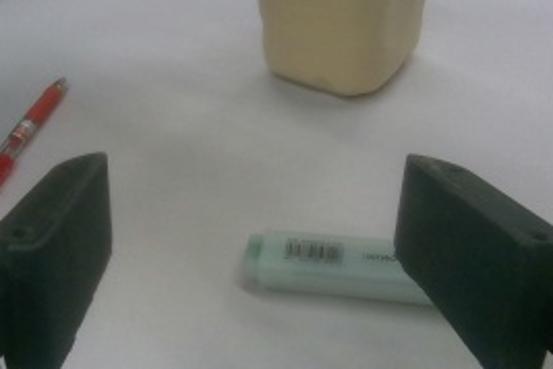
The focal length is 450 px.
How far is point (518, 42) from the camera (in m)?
0.300
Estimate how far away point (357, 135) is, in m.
0.255
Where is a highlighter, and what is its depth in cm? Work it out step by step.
Position in the image: (342, 266)
Edges: (335, 295), (340, 237)
Span in the image = √((340 - 335)² + (295 - 237)²) = 58 px
Actual span ≈ 2.3 cm
Distance = focal length × actual span / span in the image = 450 × 2.3 / 58 = 17.8 cm
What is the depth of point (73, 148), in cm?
28.4
